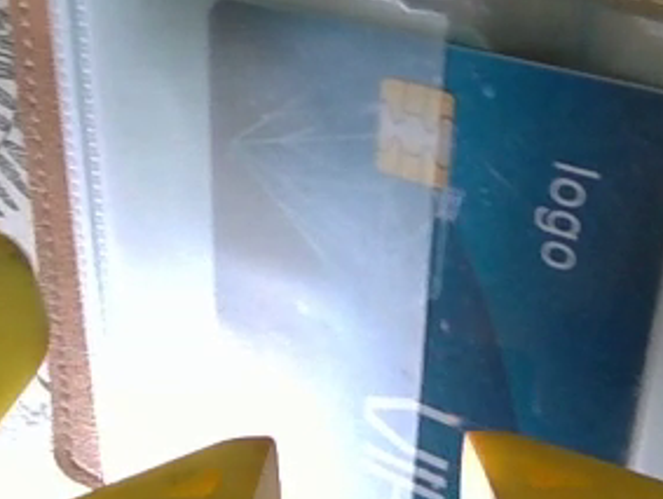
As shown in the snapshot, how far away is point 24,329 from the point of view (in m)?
0.109

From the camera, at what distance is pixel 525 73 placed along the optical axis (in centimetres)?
8.5

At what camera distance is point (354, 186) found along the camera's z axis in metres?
0.102

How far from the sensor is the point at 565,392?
9.8 centimetres

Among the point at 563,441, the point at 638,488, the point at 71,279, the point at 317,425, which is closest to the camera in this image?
the point at 638,488

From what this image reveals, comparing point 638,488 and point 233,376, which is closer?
point 638,488

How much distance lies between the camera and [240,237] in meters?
0.115

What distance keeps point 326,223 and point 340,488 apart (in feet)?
0.127

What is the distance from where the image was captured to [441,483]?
0.114m

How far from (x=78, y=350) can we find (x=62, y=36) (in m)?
0.055

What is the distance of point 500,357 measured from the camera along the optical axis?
10.1 cm

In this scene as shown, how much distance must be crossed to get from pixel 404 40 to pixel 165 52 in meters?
0.033

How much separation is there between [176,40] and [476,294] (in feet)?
0.150

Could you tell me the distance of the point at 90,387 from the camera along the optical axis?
0.155 m

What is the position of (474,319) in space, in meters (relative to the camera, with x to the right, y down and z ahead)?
(0.016, 0.007, 0.101)

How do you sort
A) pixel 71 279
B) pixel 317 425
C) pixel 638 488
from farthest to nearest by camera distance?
pixel 71 279 > pixel 317 425 > pixel 638 488

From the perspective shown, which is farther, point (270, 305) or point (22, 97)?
point (22, 97)

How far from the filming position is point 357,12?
3.62 inches

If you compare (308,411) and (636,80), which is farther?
(308,411)

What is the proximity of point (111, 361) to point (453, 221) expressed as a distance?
0.229 ft

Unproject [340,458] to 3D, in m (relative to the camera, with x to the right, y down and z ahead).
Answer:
(0.001, 0.026, 0.122)

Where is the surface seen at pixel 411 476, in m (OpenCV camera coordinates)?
(0.010, 0.027, 0.116)
